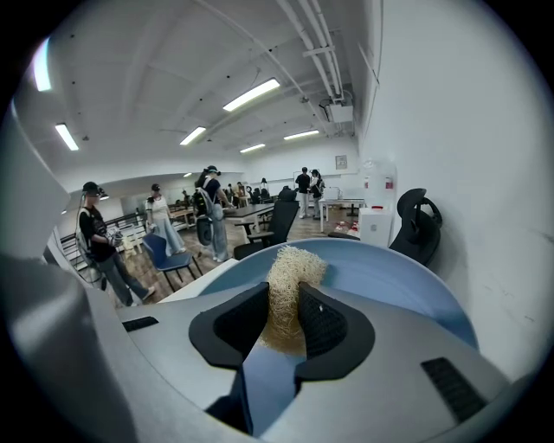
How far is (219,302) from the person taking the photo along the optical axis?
6.7 centimetres

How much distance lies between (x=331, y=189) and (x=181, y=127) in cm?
494.3

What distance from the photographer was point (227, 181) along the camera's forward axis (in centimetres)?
594.8

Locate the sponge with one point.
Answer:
(285, 291)

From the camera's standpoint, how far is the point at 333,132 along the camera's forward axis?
4.30 meters

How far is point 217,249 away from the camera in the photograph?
2.03m

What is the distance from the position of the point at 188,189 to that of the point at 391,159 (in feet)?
20.84

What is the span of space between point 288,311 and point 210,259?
8.493 feet

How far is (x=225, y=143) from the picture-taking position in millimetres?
5059

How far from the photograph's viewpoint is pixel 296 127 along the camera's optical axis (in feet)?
14.03

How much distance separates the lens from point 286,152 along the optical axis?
5.55 metres

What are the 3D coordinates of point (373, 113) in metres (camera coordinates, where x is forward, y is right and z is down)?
(1.252, 1.205, -1.453)

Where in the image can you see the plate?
[390,272]

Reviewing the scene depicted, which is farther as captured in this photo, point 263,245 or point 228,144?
point 228,144

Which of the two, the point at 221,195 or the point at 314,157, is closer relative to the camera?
the point at 221,195

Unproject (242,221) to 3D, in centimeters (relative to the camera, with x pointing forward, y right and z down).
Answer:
(186.4, -60.0, -0.7)

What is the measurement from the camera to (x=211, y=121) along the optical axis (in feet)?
10.76

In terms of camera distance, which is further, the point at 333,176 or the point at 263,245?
the point at 333,176

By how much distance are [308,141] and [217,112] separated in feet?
12.03
